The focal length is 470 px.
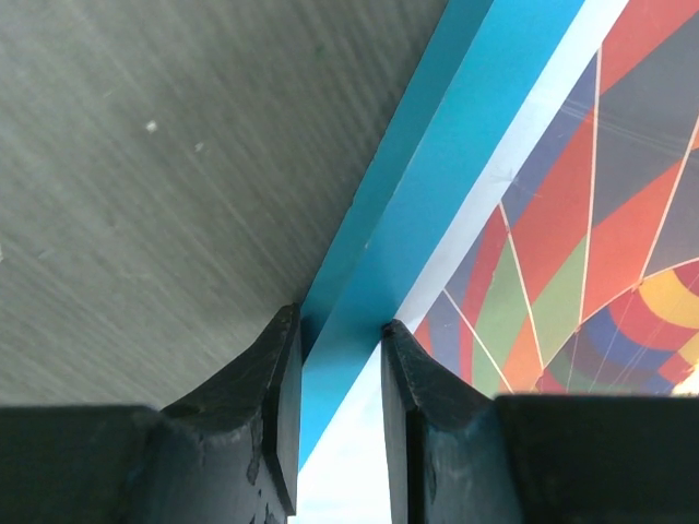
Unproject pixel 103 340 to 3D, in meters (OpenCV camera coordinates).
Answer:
(-0.074, 0.024, 0.142)

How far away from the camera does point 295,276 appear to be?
0.480ft

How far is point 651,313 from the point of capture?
207mm

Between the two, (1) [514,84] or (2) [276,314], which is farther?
(2) [276,314]

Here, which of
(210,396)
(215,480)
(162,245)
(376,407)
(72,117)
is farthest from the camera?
(376,407)

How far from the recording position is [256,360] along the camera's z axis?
0.102m

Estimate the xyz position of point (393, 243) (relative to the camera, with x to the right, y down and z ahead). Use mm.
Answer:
(12, -5, 131)

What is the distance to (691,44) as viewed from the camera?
5.39 inches

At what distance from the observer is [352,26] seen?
110mm

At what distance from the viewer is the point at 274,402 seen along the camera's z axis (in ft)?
0.271

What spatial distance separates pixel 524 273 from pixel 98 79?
14.4 cm

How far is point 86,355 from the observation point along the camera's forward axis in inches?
5.66

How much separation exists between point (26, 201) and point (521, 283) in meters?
0.155

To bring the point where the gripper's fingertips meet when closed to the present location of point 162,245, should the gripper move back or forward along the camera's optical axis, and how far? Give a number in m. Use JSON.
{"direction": "back", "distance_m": 0.020}

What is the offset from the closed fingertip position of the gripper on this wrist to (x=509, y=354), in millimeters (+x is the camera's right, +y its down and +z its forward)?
(68, 18, 46)

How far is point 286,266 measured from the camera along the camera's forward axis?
14.4cm

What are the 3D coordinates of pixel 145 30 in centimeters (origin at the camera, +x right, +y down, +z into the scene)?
(-4.3, -4.9, 10.0)

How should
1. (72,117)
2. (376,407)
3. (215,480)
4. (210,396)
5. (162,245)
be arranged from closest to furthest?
1. (215,480)
2. (210,396)
3. (72,117)
4. (162,245)
5. (376,407)

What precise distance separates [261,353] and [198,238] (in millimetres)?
42

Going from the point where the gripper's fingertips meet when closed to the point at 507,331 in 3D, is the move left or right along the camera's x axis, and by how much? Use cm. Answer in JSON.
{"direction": "right", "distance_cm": 6.4}

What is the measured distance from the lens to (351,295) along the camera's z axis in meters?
0.135

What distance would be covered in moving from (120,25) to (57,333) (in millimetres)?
88

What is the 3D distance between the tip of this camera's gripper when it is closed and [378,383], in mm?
48

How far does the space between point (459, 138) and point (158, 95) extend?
0.239ft

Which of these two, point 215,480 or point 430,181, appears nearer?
point 215,480

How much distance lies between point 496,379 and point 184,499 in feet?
0.574
